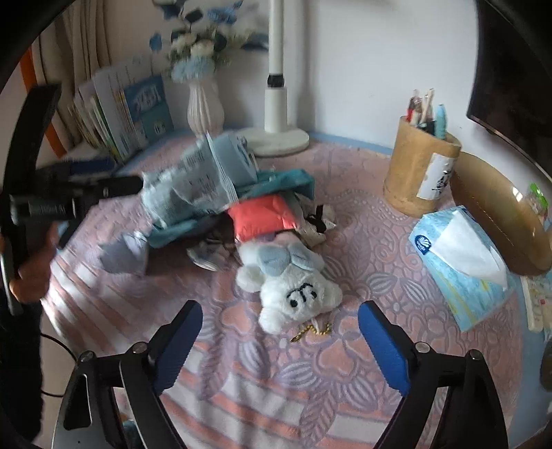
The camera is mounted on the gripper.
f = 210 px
**What's the z-distance of the spot at pixel x=418, y=102 from the camera (cm)? Spell it out.**
seventeen centimetres

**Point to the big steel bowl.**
not in view

**Tell me the distance from the camera to the plush toy at x=289, y=280. [cm] Spell it out.**
seventeen centimetres

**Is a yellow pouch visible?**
no

**Locate a pink patterned cloth with one point.**
x=359, y=241

